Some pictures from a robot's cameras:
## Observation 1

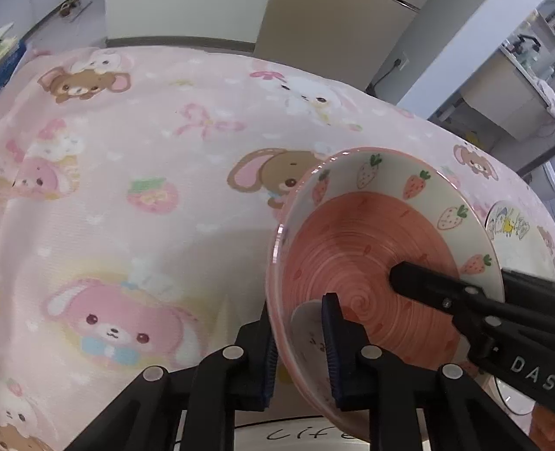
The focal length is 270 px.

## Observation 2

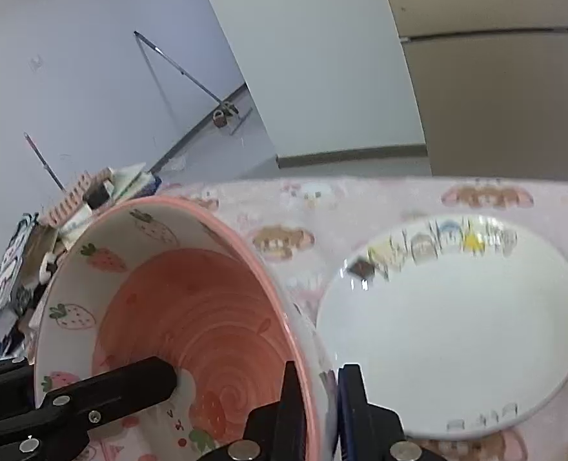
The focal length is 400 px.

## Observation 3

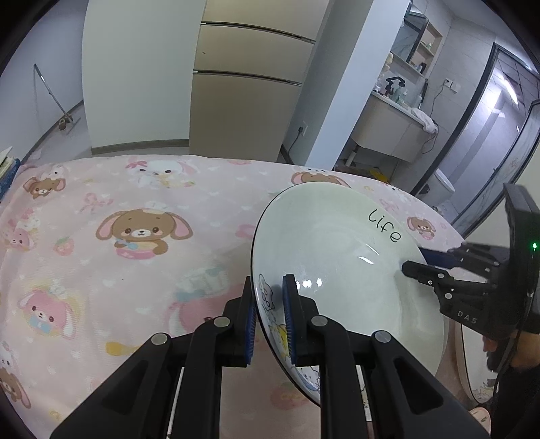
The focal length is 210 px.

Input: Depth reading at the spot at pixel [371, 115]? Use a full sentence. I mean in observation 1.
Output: From where the picture was taken, the spot at pixel [371, 115] is about 21.2cm away.
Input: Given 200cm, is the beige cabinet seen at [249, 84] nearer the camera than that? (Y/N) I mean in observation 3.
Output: Y
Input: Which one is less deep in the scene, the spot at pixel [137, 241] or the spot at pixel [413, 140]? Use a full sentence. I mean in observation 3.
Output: From the camera's viewpoint, the closer of the spot at pixel [137, 241] and the spot at pixel [413, 140] is the spot at pixel [137, 241].
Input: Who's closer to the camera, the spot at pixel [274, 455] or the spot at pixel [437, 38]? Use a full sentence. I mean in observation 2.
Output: For the spot at pixel [274, 455] versus the spot at pixel [437, 38], closer to the camera is the spot at pixel [274, 455].
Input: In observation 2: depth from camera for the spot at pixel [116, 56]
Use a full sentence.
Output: The camera depth at the spot at pixel [116, 56] is 261.0cm.
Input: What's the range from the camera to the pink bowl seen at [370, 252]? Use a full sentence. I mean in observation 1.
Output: The pink bowl seen at [370, 252] lies at roughly 14.0cm from the camera.
